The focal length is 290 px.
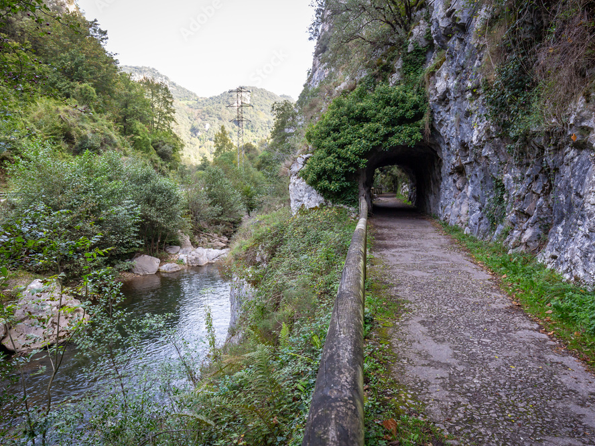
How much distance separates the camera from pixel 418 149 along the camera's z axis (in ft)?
50.5

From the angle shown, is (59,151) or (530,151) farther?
(59,151)

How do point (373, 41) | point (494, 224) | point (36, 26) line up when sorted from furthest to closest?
point (373, 41) → point (494, 224) → point (36, 26)

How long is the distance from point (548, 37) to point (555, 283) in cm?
492

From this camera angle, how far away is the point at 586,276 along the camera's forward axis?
181 inches

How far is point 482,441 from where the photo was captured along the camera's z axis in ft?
7.46

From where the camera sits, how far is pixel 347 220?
39.0 ft

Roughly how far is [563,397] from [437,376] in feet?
3.55

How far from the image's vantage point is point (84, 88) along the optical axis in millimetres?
26930

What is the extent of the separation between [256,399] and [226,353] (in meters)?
4.00

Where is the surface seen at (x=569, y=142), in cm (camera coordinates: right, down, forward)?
(514, -152, 562)

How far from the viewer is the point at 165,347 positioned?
31.8ft

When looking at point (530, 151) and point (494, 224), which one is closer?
point (530, 151)

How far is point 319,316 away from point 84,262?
13.7ft

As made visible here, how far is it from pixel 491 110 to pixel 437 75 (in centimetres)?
478

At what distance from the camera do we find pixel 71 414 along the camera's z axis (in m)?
4.29

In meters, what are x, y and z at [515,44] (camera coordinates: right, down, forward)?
(5.24, -4.30, 7.08)

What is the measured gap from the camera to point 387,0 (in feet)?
45.9

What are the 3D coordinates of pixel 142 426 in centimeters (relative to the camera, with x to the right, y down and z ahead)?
(-232, 303, 417)

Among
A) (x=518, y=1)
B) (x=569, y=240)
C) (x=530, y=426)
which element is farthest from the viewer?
(x=518, y=1)

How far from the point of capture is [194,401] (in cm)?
418

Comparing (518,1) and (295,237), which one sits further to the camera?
(295,237)

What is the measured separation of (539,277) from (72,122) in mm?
30563
